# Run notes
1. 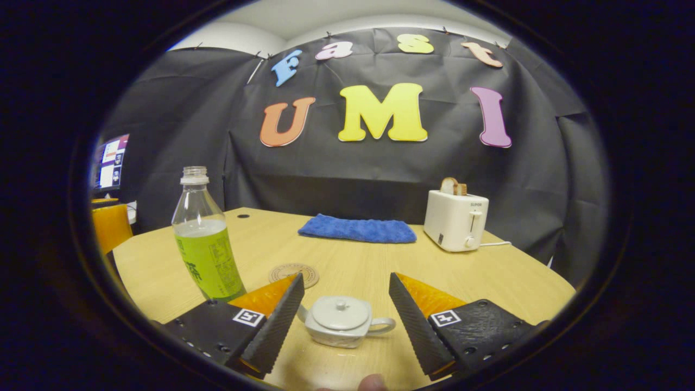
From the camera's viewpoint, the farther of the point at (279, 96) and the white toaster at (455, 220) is the point at (279, 96).
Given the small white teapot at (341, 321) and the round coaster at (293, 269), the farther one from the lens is the round coaster.
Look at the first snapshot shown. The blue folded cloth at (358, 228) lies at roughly 21.3 inches from the camera.
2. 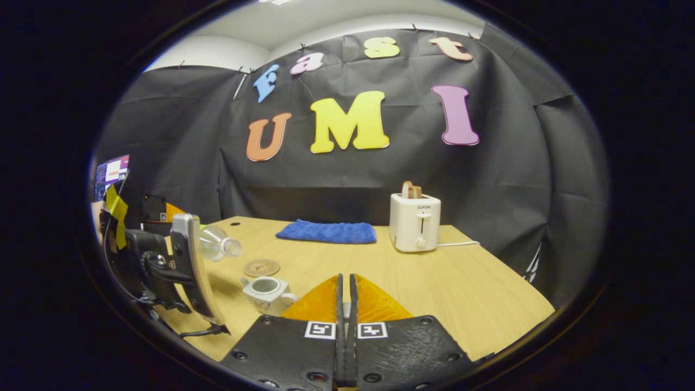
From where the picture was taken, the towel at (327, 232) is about 24.0 inches away.
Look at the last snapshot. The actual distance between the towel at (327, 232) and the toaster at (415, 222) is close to 12.6 inches.
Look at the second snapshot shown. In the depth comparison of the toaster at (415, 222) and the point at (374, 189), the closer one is the toaster at (415, 222).
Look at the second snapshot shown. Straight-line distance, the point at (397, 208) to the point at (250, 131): 39.6 inches.
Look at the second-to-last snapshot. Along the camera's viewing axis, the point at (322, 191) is 27.7 inches out.
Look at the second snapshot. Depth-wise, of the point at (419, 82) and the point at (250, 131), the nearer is the point at (419, 82).
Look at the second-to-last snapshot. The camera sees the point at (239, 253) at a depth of 12.9 inches.
